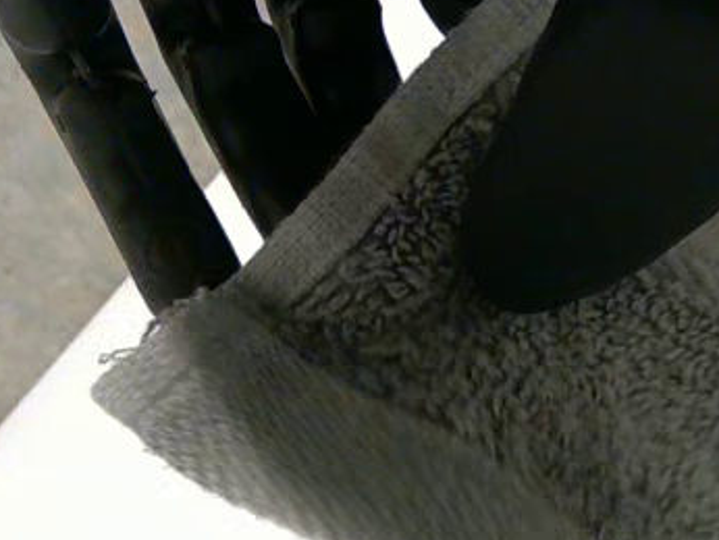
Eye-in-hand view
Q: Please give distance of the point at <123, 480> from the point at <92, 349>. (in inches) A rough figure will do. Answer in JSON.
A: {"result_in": 7}
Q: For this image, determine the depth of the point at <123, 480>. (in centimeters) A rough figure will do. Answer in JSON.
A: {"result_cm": 43}
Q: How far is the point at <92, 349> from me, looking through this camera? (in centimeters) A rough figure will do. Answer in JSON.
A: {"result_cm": 60}
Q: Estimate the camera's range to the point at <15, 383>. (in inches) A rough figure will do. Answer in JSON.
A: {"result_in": 25}
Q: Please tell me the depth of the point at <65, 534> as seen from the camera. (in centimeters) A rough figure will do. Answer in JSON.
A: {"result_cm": 44}
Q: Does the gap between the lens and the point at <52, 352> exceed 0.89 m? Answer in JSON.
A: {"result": false}
